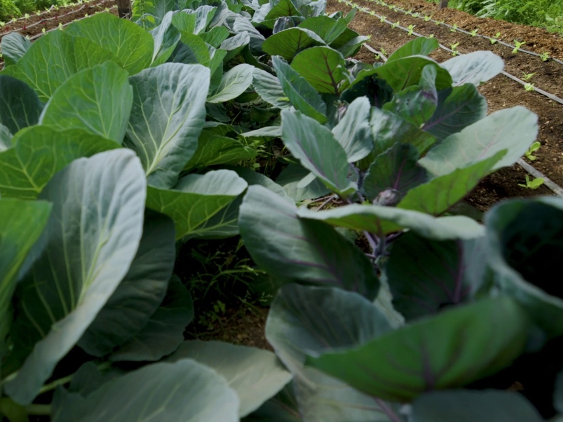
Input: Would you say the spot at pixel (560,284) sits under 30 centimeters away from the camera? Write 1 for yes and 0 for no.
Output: 0
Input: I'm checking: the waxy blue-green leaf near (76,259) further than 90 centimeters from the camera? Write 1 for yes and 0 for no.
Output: 0
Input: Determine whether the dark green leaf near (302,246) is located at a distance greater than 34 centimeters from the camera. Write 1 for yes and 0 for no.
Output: 1
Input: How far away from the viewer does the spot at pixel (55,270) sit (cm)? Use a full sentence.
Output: Relative to the camera, the spot at pixel (55,270) sits at a depth of 55.3 centimeters.
